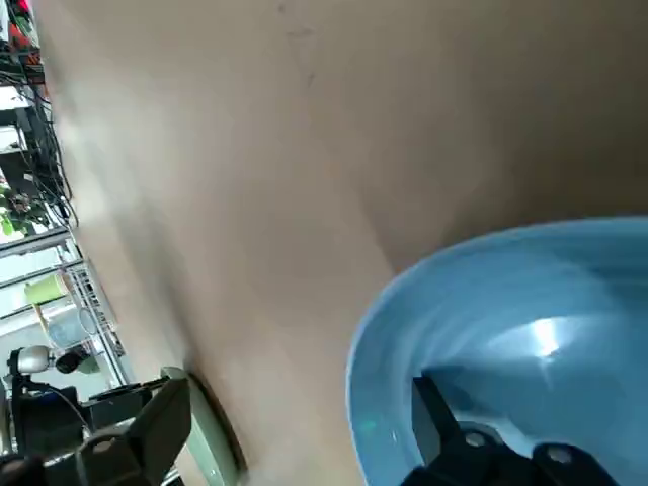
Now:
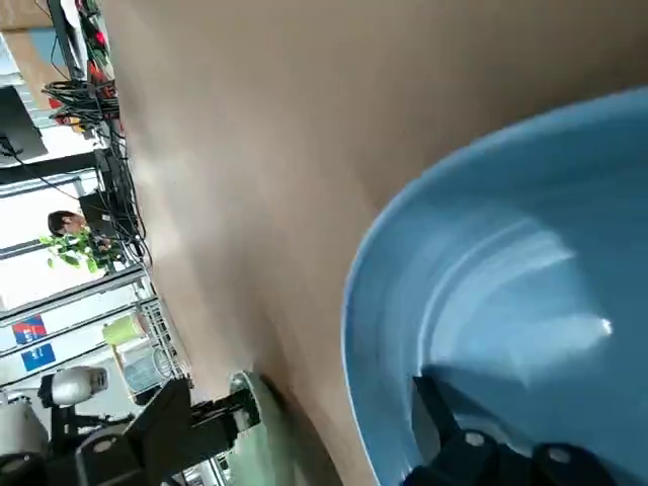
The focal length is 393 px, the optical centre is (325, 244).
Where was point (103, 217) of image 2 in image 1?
[25, 176]
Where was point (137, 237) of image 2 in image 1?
[62, 198]
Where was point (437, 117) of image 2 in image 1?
[230, 146]
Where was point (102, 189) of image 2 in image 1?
[24, 148]
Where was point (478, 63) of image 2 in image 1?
[239, 126]
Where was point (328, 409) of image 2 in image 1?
[209, 326]
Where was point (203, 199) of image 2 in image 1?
[122, 171]
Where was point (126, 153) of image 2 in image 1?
[51, 117]
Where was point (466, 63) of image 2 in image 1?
[235, 124]
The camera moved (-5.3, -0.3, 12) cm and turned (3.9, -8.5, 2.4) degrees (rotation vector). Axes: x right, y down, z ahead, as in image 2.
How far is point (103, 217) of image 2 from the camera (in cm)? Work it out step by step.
In image 1: (25, 176)
Lens distortion: small
Without the rotation = (25, 176) rotated by (-3.9, 8.5, -2.4) degrees = (109, 218)
Parallax in x = 109 − 103 = 6 px, too small to triangulate
Depth ≈ 108.2 cm
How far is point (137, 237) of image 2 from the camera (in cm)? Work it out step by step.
In image 1: (62, 198)
Lens distortion: small
Without the rotation = (62, 198) rotated by (-3.9, 8.5, -2.4) degrees = (139, 237)
Parallax in x = 139 − 137 = 2 px, too small to triangulate
Depth ≈ 111.2 cm
